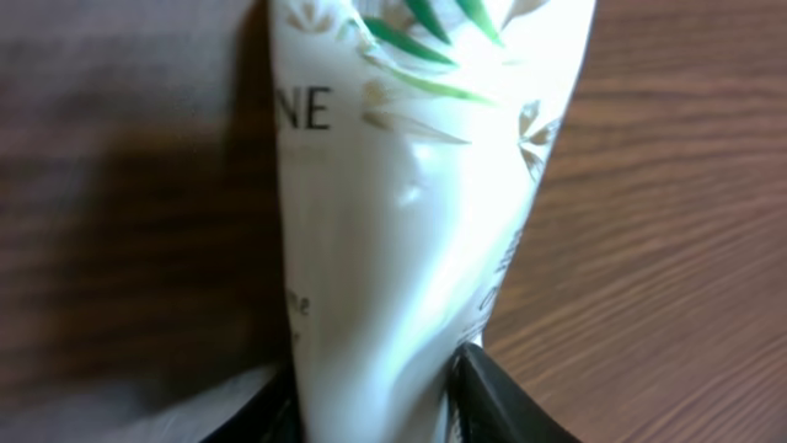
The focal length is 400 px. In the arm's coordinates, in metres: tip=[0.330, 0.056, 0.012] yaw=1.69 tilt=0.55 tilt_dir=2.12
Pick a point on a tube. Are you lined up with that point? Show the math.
Tube: pixel (424, 84)
Spot straight below the gripper: (389, 366)
Error right in the picture ≈ 0.005 m
Error up in the picture ≈ 0.064 m
Picture right, in the arm's axes = (cos(yaw), sin(yaw)) = (cos(1.69), sin(1.69)) = (-0.119, 0.993)
Picture up, in the arm's axes = (-sin(yaw), cos(yaw)) = (-0.993, -0.119)
Move = error right × picture right + error up × picture up = 0.005 × (-0.119, 0.993) + 0.064 × (-0.993, -0.119) = (-0.064, -0.003) m
New position = tip + move = (0.330, 0.056) + (-0.064, -0.003) = (0.266, 0.053) m
Length of the move = √((-0.064)² + (-0.003)²) = 0.064 m
Lined up (within 0.02 m)? 0.064 ≥ 0.02, so no
